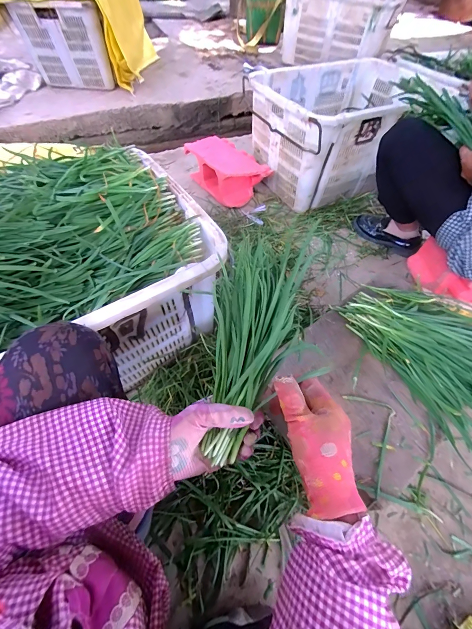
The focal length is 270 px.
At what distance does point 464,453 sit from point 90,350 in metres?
0.820

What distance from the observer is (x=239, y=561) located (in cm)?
52.8

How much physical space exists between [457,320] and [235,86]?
1.883m

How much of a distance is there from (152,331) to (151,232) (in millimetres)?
200

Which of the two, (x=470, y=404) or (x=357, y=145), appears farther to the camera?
(x=357, y=145)

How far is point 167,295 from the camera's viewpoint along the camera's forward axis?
46.4 centimetres

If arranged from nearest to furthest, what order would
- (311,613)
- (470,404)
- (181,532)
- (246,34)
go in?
(311,613) < (470,404) < (181,532) < (246,34)

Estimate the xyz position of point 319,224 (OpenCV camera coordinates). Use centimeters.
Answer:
(32.8, -35.2, 107.5)

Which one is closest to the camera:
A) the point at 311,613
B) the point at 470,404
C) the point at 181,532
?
the point at 311,613

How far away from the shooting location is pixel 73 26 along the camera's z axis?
1253 mm

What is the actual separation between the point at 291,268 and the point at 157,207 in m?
0.543

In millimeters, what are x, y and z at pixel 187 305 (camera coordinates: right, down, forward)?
(-101, -18, 576)

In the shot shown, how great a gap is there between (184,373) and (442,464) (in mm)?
624

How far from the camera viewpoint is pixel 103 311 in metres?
0.418

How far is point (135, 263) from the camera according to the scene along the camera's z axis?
0.508 m

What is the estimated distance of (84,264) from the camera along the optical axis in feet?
1.644

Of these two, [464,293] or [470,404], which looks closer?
[470,404]

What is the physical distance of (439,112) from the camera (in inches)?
25.54

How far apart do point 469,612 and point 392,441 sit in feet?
1.213

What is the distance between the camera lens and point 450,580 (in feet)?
1.719

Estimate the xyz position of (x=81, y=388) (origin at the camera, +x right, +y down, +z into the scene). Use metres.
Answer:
(-0.182, 0.087, 0.323)

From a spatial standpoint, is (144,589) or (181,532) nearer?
(144,589)

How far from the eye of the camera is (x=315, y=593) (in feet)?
0.716
